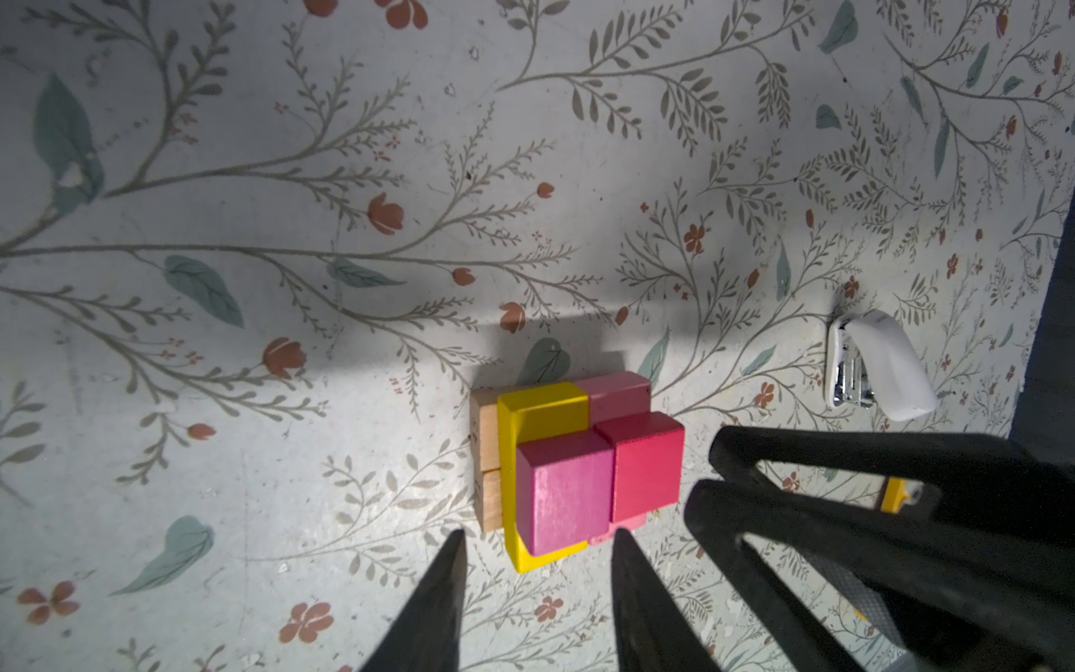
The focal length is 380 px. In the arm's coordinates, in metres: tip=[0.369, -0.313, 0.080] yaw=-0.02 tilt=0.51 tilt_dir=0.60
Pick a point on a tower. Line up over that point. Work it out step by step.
Tower: at (581, 465)
Going straight down, the gripper lands at: (477, 461)
Gap right in the image ≈ 0.025 m
Gap up in the image ≈ 0.007 m
Image right, in the arm's axes = (cos(yaw), sin(yaw)) = (cos(-0.02), sin(-0.02)) = (1.000, -0.020)
Image up, in the arm's axes = (-sin(yaw), cos(yaw)) = (0.020, 1.000)
Move = gap right × image right + gap up × image up = 0.025 × (1.000, -0.020) + 0.007 × (0.020, 1.000) = (0.025, 0.007) m
Goal = tip + move = (0.369, -0.313) + (0.025, 0.007) = (0.394, -0.306) m
Distance to move = √(0.025² + 0.007²) = 0.026 m
Lined up before the move (within 0.02 m)? 0.026 ≥ 0.02, so no
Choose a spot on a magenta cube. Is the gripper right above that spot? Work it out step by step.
Magenta cube: at (564, 494)
Going straight down, the gripper lands at: (477, 461)
Gap right in the image ≈ 0.019 m
Gap up in the image ≈ -0.001 m
Image right, in the arm's axes = (cos(yaw), sin(yaw)) = (cos(-0.02), sin(-0.02)) = (1.000, -0.020)
Image up, in the arm's axes = (-sin(yaw), cos(yaw)) = (0.020, 1.000)
Move = gap right × image right + gap up × image up = 0.019 × (1.000, -0.020) + (-0.001) × (0.020, 1.000) = (0.019, -0.001) m
Goal = tip + move = (0.369, -0.313) + (0.019, -0.001) = (0.388, -0.314) m
Distance to move = √(0.019² + (-0.001)²) = 0.019 m
Lined up (within 0.02 m)? 0.019 < 0.02, so yes
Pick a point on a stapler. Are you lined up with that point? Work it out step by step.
Stapler: at (872, 367)
Going straight down, the gripper lands at: (477, 461)
Gap right in the image ≈ 0.229 m
Gap up in the image ≈ 0.012 m
Image right, in the arm's axes = (cos(yaw), sin(yaw)) = (cos(-0.02), sin(-0.02)) = (1.000, -0.020)
Image up, in the arm's axes = (-sin(yaw), cos(yaw)) = (0.020, 1.000)
Move = gap right × image right + gap up × image up = 0.229 × (1.000, -0.020) + 0.012 × (0.020, 1.000) = (0.229, 0.007) m
Goal = tip + move = (0.369, -0.313) + (0.229, 0.007) = (0.598, -0.306) m
Distance to move = √(0.229² + 0.007²) = 0.229 m
Lined up (within 0.02 m)? 0.229 ≥ 0.02, so no
